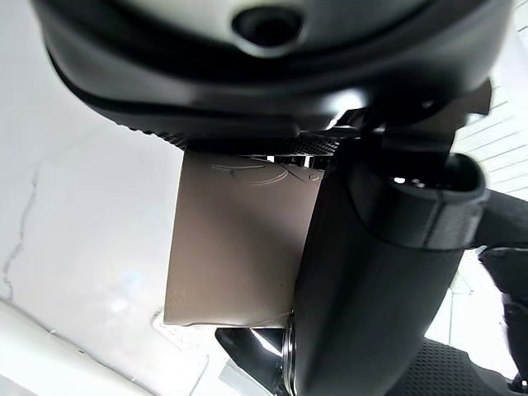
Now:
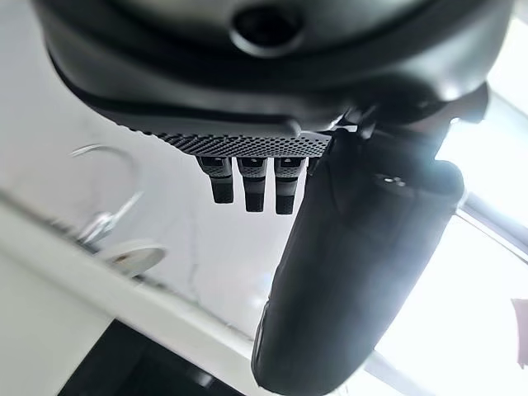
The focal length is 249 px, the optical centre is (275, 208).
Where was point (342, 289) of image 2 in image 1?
moved
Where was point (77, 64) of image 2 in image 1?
on the gripper
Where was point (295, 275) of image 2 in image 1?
on the gripper
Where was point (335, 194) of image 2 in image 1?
on the gripper
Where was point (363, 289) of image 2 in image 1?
moved
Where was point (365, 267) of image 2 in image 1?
moved
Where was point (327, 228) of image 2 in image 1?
on the gripper
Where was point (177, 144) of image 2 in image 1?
on the gripper
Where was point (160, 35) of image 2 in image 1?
on the gripper
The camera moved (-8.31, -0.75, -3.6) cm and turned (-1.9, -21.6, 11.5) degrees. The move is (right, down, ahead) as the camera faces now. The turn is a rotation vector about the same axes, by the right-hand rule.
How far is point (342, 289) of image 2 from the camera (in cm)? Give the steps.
In image 1: it moved, so can't triangulate
Estimated depth ≈ 7.7 cm
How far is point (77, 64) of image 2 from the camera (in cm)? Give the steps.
In image 1: it moves with the camera, so can't triangulate
Estimated depth ≈ 5.2 cm
